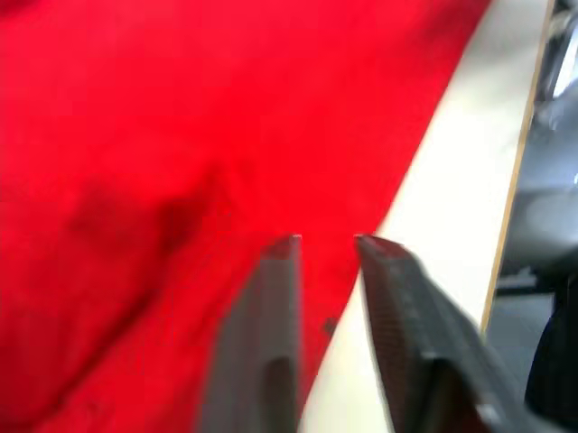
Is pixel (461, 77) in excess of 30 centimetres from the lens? no
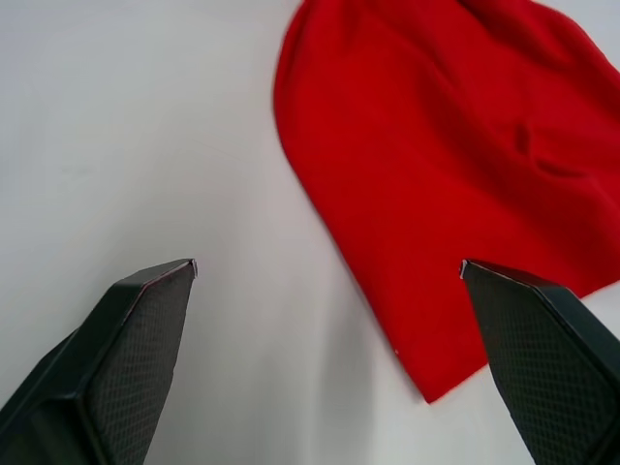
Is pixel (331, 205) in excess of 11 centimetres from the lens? yes
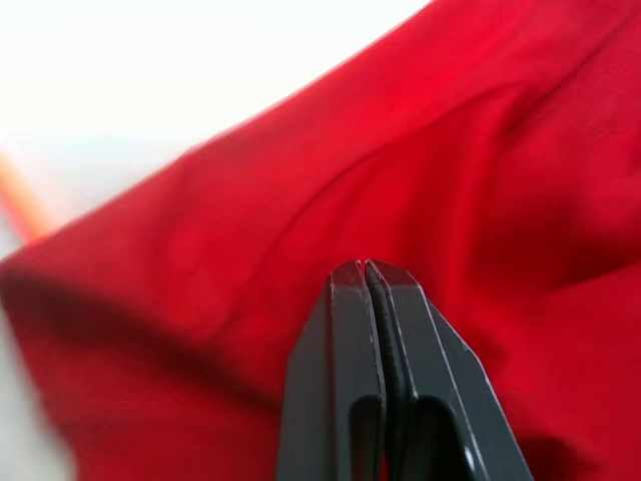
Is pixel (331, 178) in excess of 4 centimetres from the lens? yes
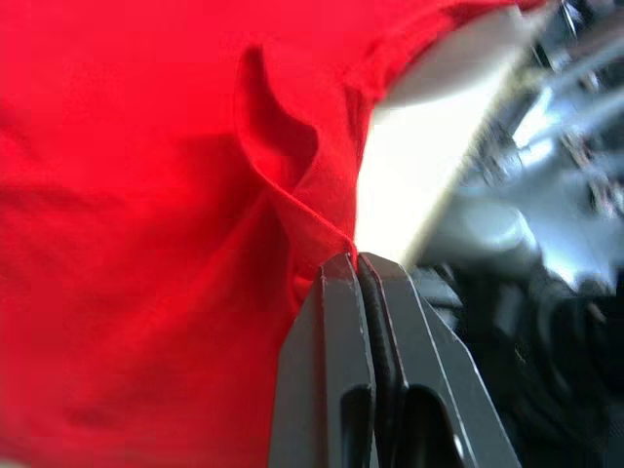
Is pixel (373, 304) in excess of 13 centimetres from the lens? no
